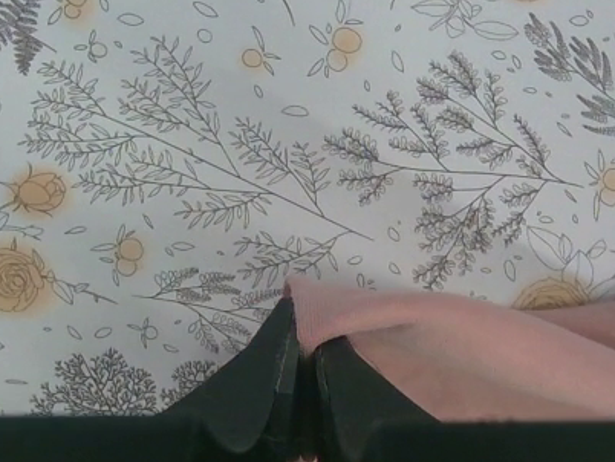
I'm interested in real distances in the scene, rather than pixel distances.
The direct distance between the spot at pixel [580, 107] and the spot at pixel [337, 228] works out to 0.126 m.
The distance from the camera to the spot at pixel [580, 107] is 0.276 m.
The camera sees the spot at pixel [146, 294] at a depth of 0.257 m.
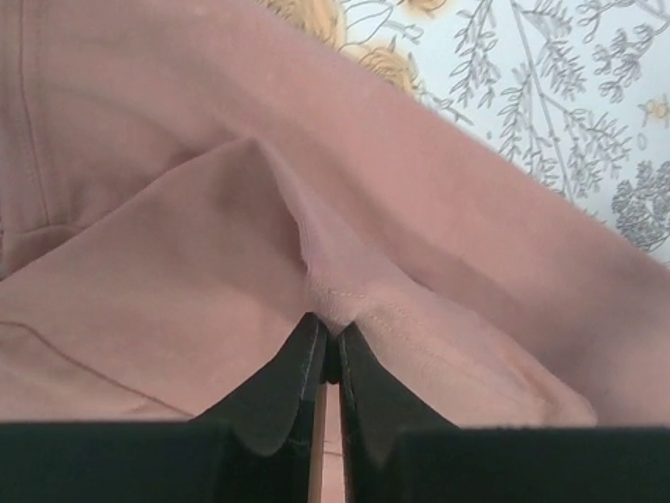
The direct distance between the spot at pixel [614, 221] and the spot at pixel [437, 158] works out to 0.119 m.
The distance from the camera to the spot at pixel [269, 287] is 0.199 m.
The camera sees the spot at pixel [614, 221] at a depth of 0.282 m.
